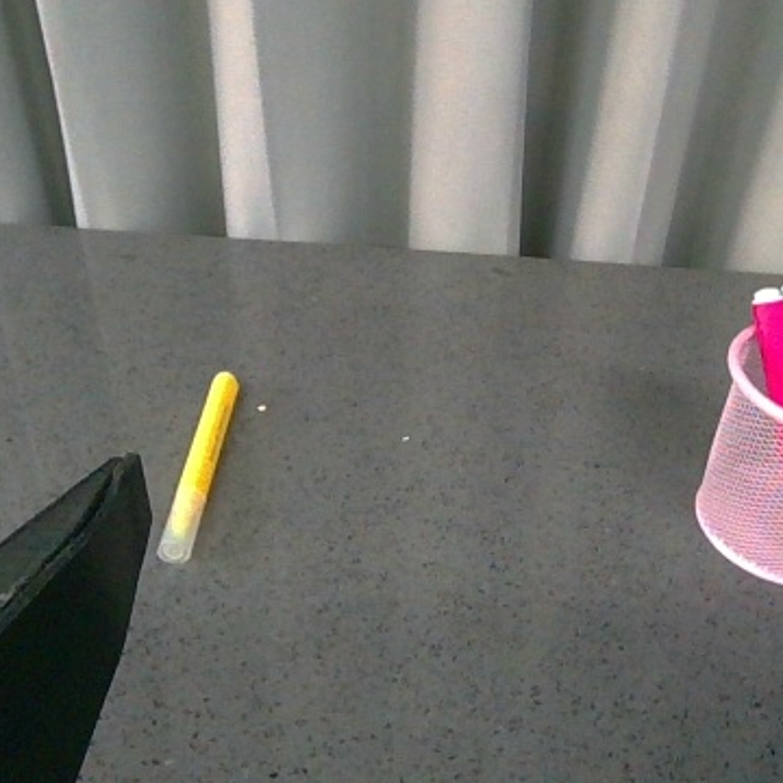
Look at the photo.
> How far must the arm move sideways so the gripper is aligned with the yellow marker at column 179, row 533? No need to be exact. Write numbers in words.
Left twelve centimetres
> What's the vertical misalignment between the gripper heading and the yellow marker at column 179, row 533, seen in the wrist cam? No need to be exact. Write numbers in words.
Down twenty-three centimetres
> Moving forward 35 centimetres along where it's aimed, does the hand stay short of the yellow marker at column 179, row 533? (yes/no)
No
